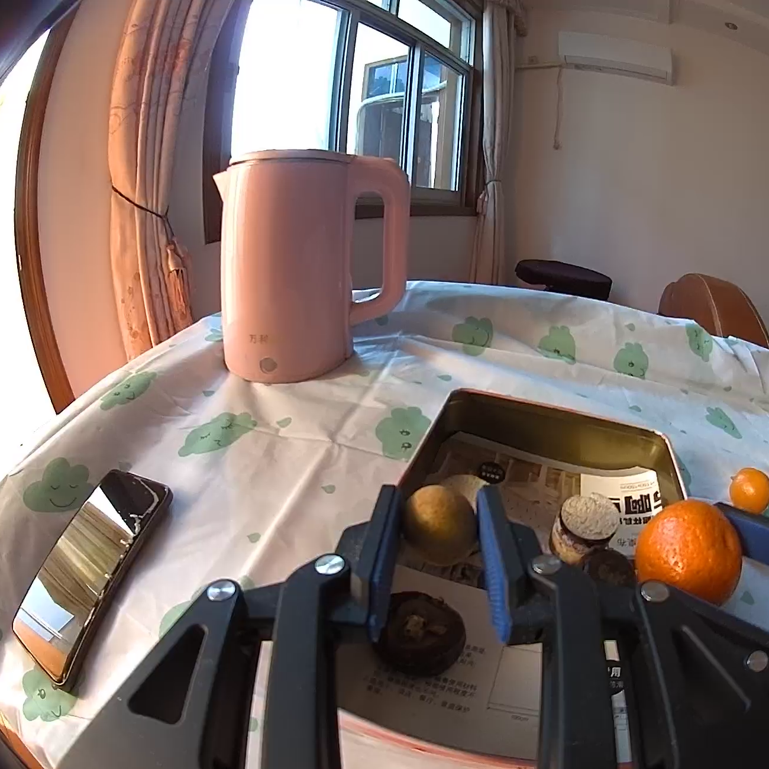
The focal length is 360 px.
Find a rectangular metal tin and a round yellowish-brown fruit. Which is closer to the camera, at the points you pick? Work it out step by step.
Rectangular metal tin: pixel (552, 423), depth ≈ 22.9 cm
Round yellowish-brown fruit: pixel (438, 524), depth ≈ 10.6 cm
Compare the depths: 10.6 < 22.9
Answer: round yellowish-brown fruit
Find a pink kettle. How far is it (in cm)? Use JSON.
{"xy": [307, 267], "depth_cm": 28.5}
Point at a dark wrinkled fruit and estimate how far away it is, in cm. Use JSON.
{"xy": [420, 632], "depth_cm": 11.7}
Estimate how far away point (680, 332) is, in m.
0.385
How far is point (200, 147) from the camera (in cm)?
60.9
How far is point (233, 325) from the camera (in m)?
0.293
